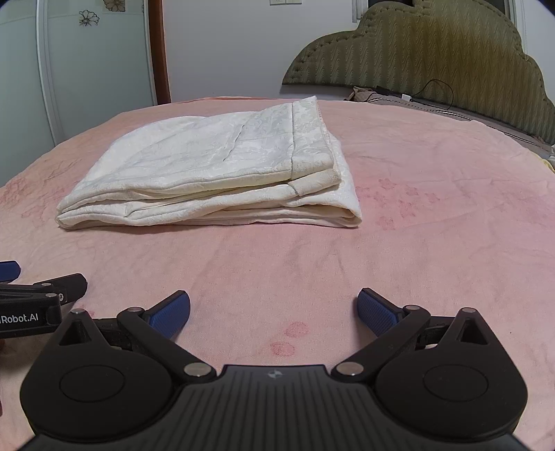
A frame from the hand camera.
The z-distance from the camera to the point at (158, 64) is 1.093 m.
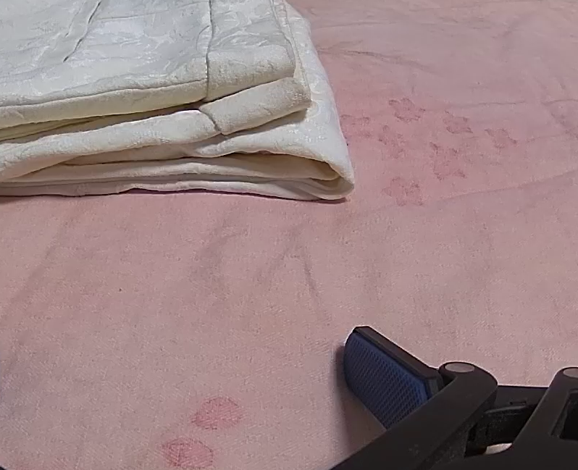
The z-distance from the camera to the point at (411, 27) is 0.451 m.
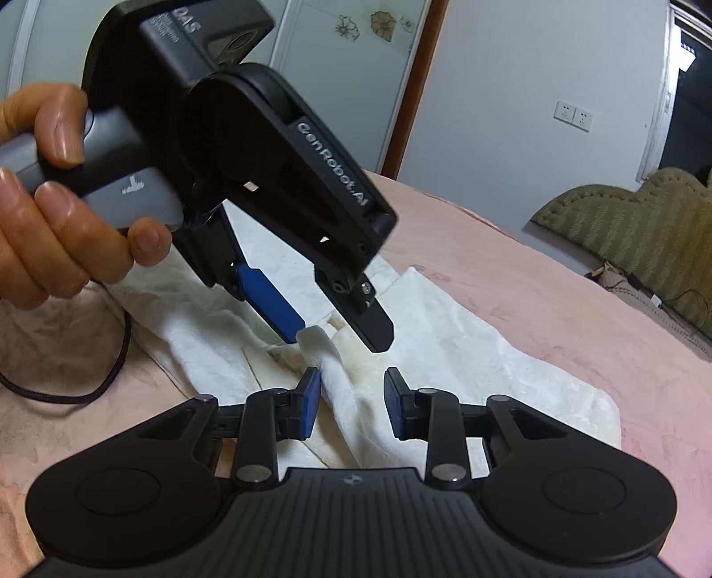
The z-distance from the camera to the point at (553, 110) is 1.160 m.
